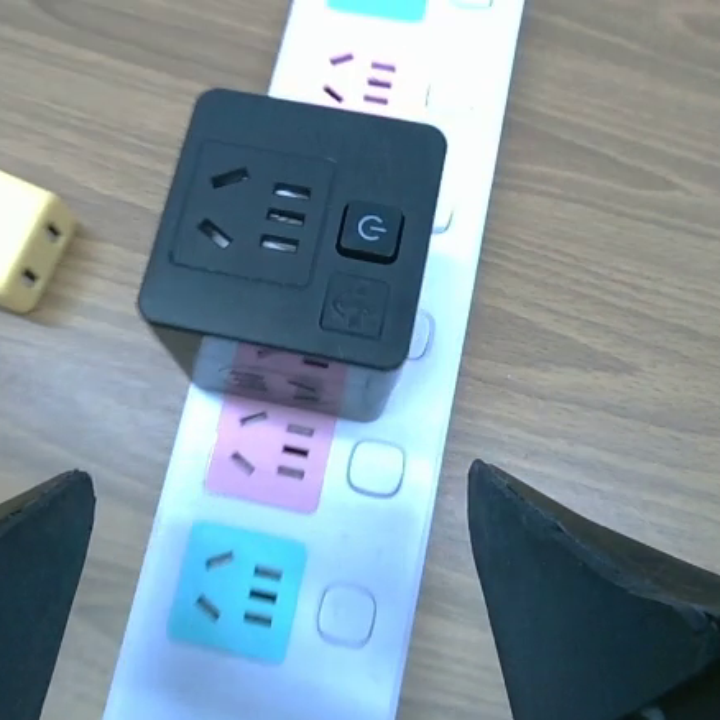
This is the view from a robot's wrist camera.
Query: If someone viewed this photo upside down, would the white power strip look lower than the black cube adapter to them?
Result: no
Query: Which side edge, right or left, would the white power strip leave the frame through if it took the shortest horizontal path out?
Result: left
